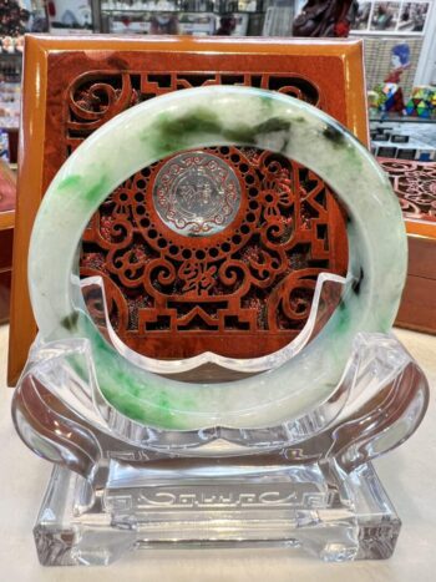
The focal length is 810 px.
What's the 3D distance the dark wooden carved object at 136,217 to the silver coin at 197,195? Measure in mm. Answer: 17 millimetres
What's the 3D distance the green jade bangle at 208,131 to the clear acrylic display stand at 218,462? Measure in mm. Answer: 71 millimetres
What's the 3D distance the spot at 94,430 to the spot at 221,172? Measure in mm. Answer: 76 millimetres
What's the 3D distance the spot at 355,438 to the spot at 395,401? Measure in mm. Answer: 12 millimetres
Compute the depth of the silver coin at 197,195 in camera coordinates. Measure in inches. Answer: 8.2 inches
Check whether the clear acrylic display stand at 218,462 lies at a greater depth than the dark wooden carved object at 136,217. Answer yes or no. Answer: no
